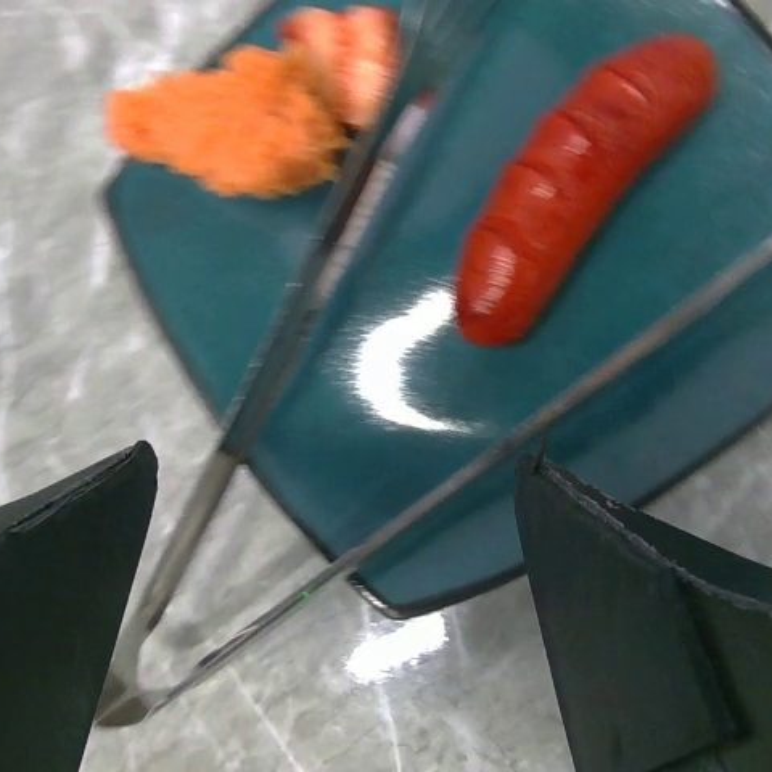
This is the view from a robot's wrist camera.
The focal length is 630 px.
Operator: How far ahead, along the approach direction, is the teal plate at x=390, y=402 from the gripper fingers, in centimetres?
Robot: 3.8cm or so.
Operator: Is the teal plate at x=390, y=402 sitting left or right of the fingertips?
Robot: Right for the teal plate at x=390, y=402.
